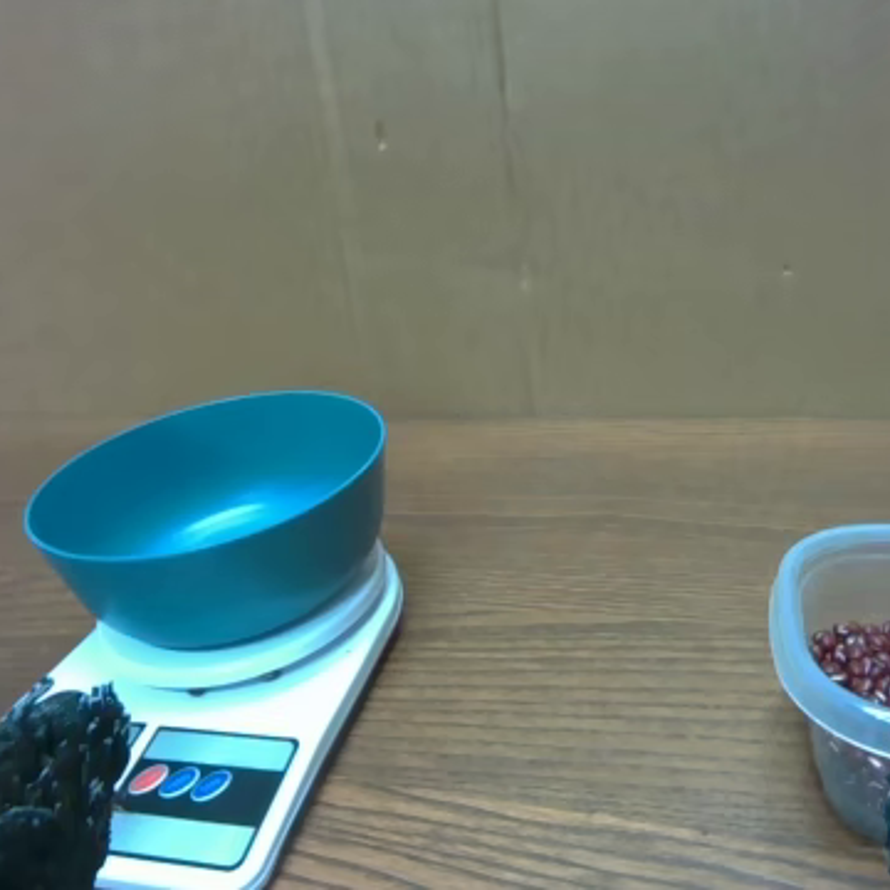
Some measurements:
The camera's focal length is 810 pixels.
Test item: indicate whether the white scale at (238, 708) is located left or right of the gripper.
Left
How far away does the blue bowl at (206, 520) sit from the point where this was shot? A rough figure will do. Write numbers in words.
Eighteen inches
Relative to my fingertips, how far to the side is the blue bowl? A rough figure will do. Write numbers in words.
Seven inches to the left
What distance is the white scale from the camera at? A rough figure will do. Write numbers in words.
Thirteen inches
